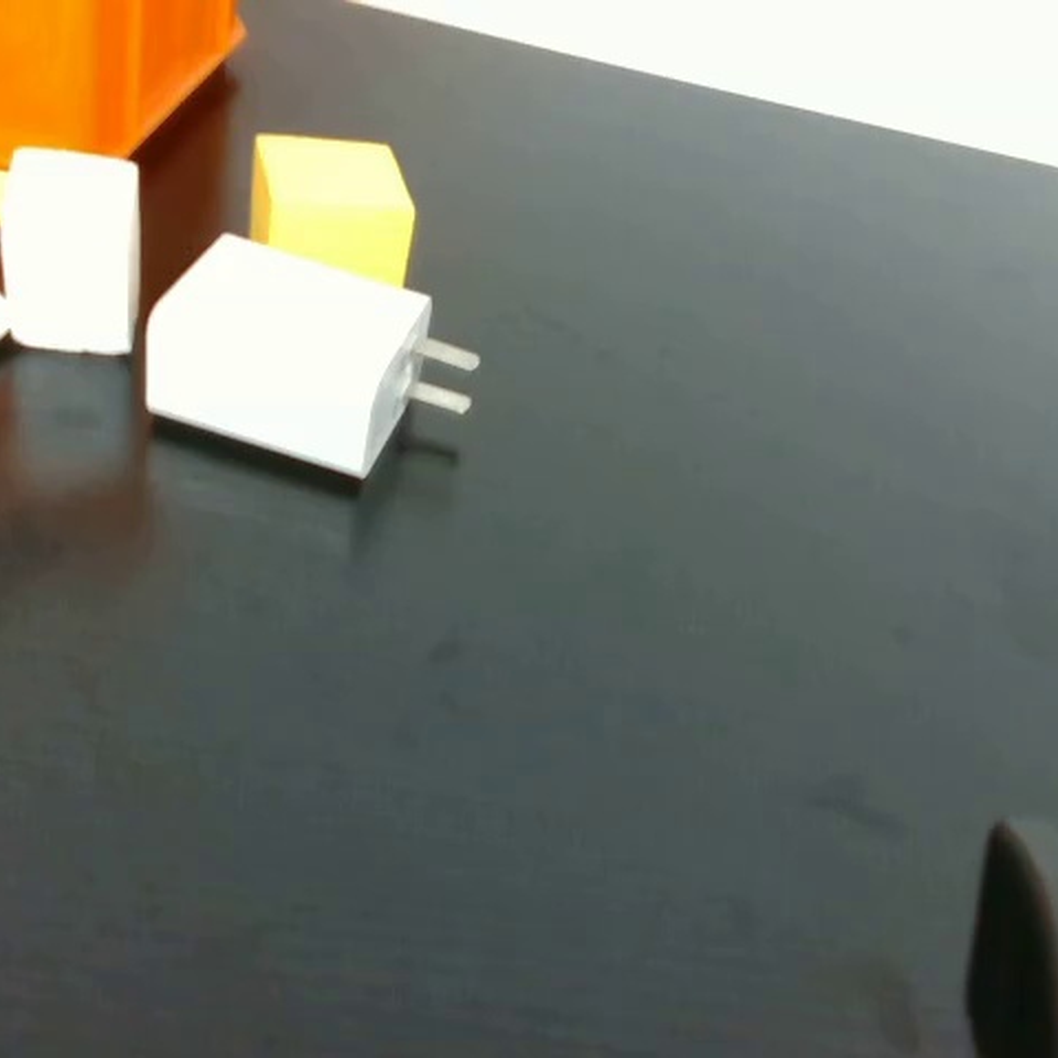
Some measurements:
Operator: Depth reading at the white block at pixel (69, 236)? In mm, please. Just the number.
Robot: 301
Operator: how long the white block at pixel (69, 236) is? In mm, please. Just the number.
Robot: 46
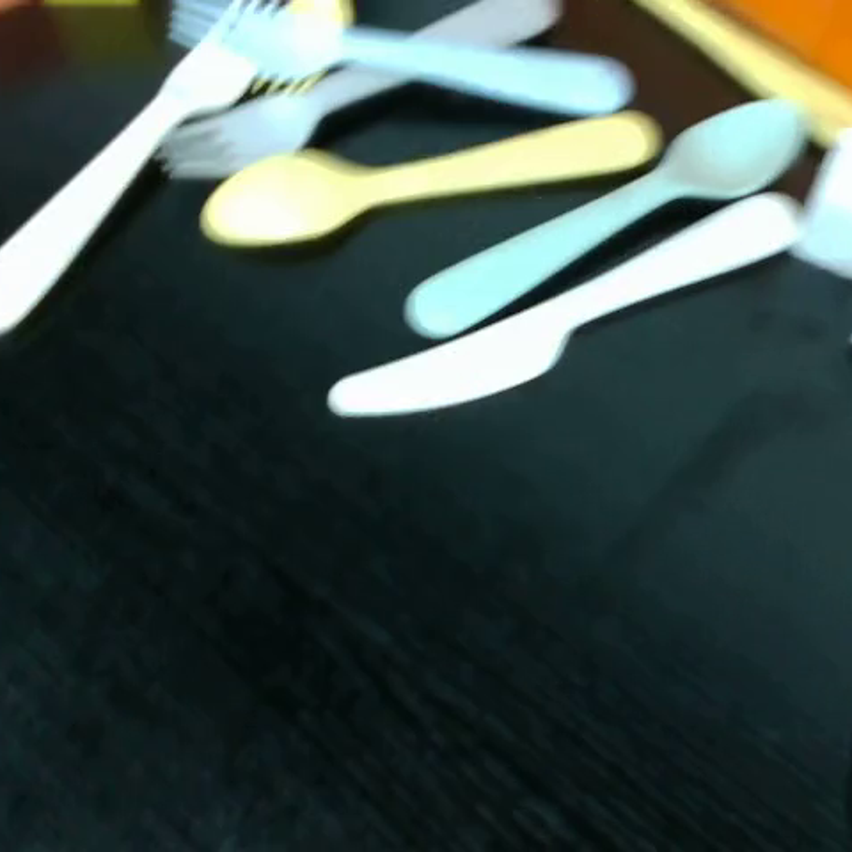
Operator: Depth reading at the white knife handle at pixel (758, 226)? In mm, please. Just the number.
Robot: 382
Operator: how long the white knife handle at pixel (758, 226) is? In mm, please. Just the number.
Robot: 98
